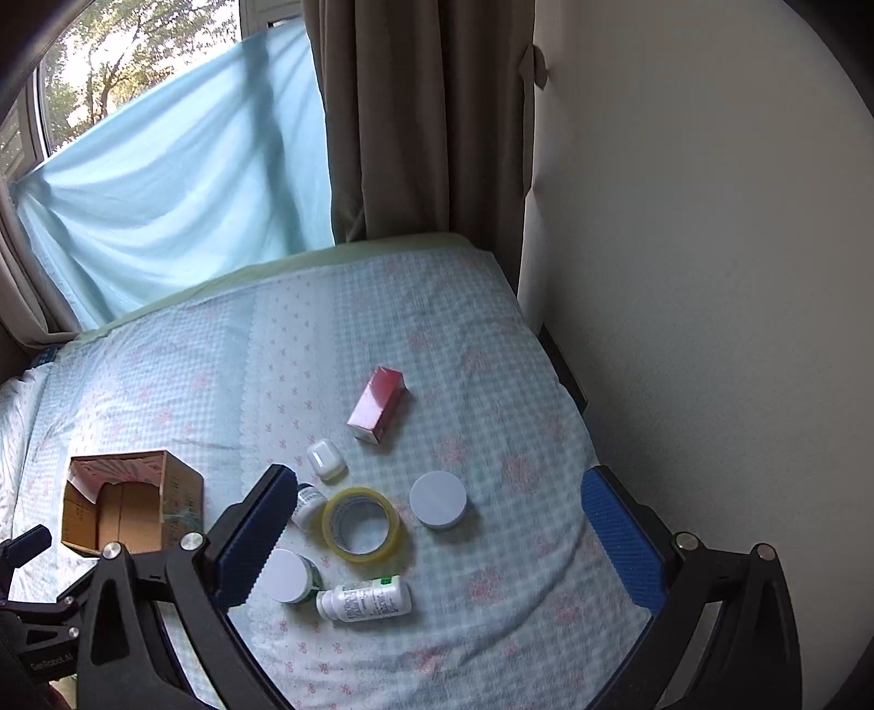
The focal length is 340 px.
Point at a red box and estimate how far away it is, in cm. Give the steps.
Pixel: (371, 415)
Opposite edges: (359, 438), (393, 370)
Size in the image = sqrt((393 - 359)**2 + (438 - 370)**2) = 76 px
Actual size ~ 11.1 cm
Depth = focal length * actual size / size in the image = 340 * 11.1 / 76 = 49.7 cm
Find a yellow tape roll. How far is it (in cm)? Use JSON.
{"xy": [359, 521], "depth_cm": 40.4}
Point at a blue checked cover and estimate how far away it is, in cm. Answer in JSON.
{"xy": [523, 615], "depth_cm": 31.3}
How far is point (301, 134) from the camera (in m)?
0.69
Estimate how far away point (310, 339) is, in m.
0.59
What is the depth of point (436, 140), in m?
0.63
